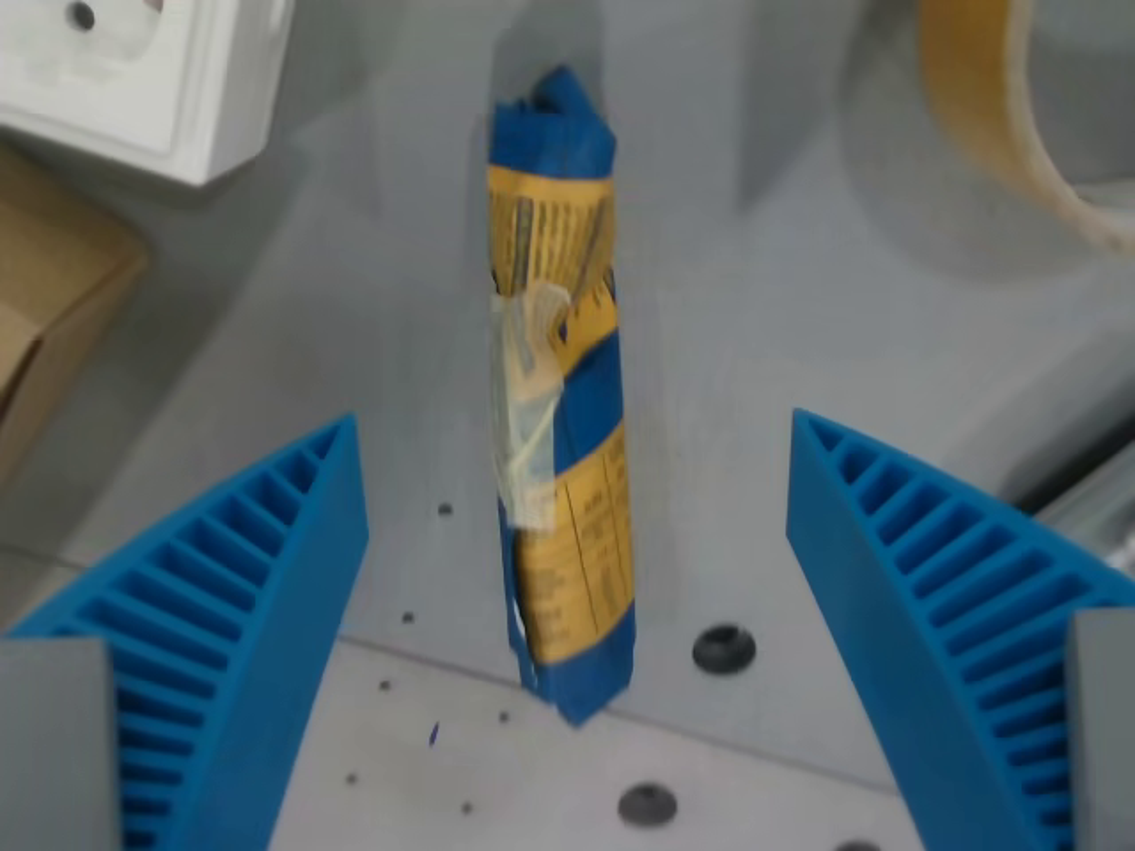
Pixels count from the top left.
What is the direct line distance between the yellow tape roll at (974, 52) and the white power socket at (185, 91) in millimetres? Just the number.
147

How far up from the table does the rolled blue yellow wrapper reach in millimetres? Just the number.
38

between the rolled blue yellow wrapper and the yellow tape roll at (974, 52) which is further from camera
rolled blue yellow wrapper

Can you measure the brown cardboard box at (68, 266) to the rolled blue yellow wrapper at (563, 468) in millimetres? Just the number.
110

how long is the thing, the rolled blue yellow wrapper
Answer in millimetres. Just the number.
153

